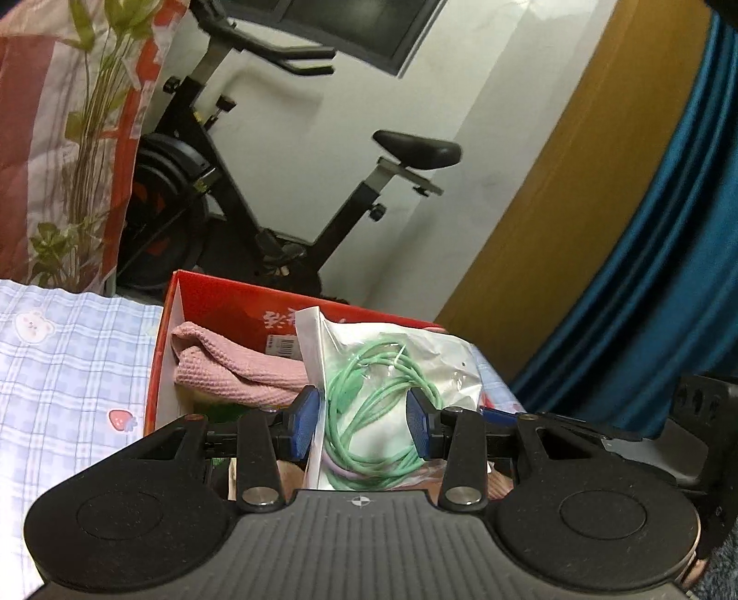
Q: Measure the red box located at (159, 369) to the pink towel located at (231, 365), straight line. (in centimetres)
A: 7.2 cm.
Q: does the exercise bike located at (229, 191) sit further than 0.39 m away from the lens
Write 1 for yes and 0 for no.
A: 1
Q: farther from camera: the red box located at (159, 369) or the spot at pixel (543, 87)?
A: The spot at pixel (543, 87).
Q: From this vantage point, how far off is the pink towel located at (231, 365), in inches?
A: 10.1 in.
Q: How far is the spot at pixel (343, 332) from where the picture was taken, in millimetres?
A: 188 mm.
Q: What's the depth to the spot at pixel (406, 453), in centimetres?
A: 15.8 cm.
